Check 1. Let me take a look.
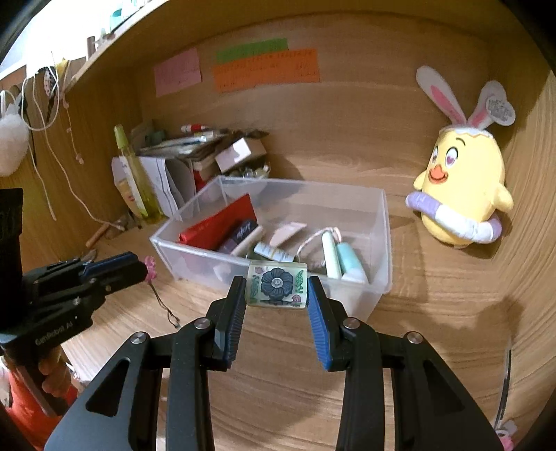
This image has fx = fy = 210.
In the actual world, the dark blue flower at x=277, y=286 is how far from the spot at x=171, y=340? They're about 0.066 metres apart.
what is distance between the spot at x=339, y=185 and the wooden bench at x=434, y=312 Best guess: 0.205 metres.
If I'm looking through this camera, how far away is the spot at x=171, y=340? I'd estimate 0.072 metres.
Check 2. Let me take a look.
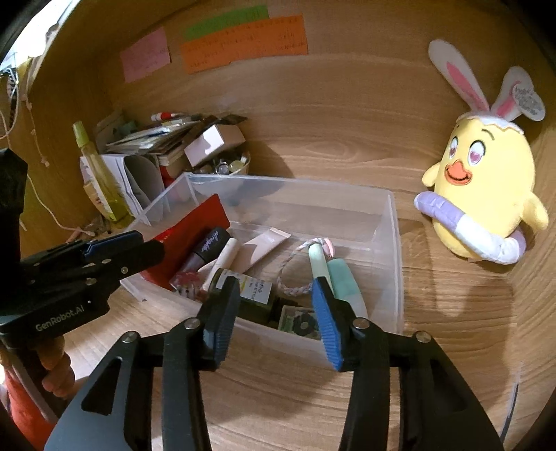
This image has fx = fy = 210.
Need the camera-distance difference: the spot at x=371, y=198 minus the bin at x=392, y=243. Around 0.056 metres deeper.
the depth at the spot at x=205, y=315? The camera is 0.083 metres from the spot at x=205, y=315.
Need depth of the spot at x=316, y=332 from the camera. Depth: 0.156 metres.
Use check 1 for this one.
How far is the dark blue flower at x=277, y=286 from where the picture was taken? About 0.120 metres.
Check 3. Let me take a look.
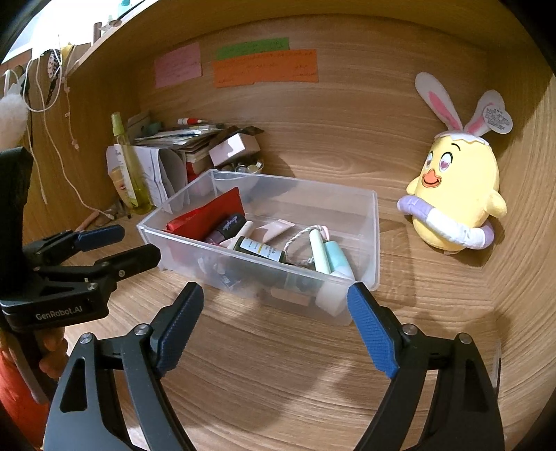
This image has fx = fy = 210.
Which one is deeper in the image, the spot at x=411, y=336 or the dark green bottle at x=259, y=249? The dark green bottle at x=259, y=249 is farther.
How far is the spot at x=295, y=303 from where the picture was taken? Approximately 0.198 metres.
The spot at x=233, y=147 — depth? It's about 0.355 metres away.
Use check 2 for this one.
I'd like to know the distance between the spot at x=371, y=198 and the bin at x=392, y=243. I'd say 0.070 metres.
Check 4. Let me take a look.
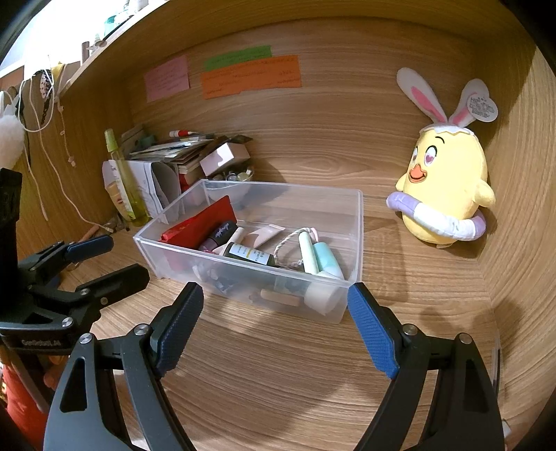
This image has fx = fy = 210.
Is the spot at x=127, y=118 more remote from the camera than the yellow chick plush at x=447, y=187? yep
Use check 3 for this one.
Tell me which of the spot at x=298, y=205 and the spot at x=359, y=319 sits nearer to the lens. The spot at x=359, y=319, I think.
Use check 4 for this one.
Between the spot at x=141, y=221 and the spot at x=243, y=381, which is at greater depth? The spot at x=141, y=221 is the more distant one.
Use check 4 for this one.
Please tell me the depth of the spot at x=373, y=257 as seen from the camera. Looks like 0.271 metres.
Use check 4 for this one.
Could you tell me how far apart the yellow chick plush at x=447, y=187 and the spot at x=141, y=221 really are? Estimated: 0.544 metres.
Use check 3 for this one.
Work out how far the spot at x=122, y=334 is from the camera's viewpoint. Looks like 0.185 metres.
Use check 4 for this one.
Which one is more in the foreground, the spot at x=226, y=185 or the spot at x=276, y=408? The spot at x=276, y=408, it seems.
